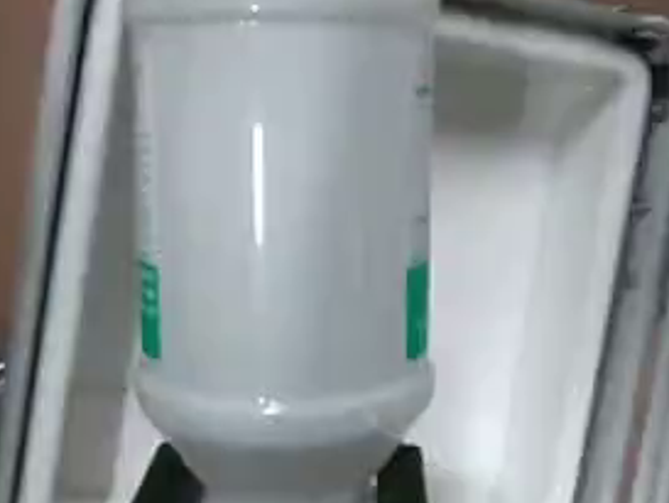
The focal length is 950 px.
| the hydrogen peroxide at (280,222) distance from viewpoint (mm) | 124 |
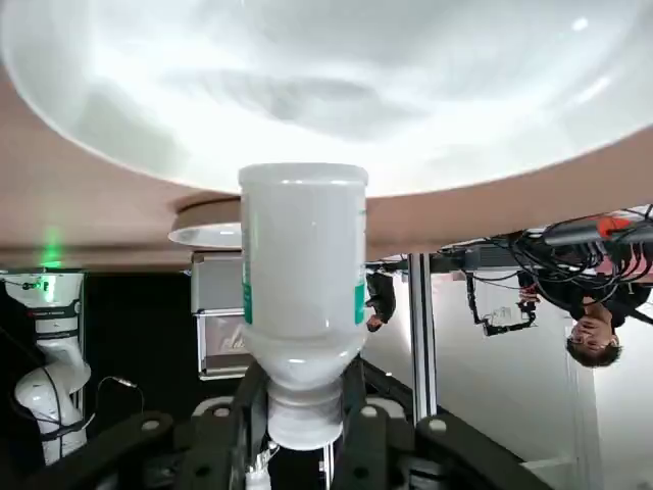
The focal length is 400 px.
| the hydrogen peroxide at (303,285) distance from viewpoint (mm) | 124 |
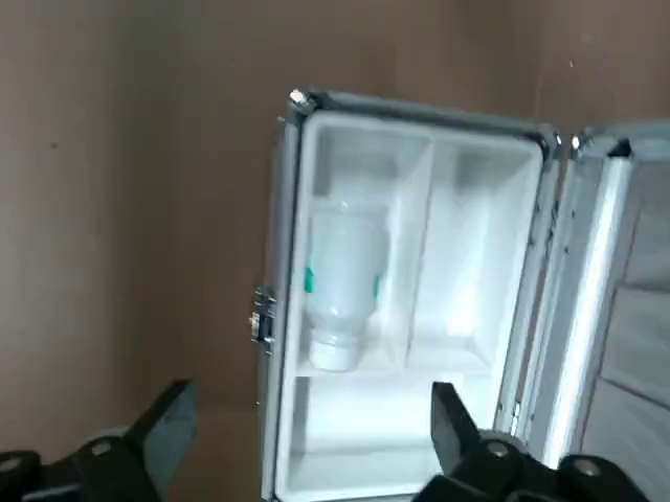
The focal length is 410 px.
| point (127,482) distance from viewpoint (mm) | 78 |
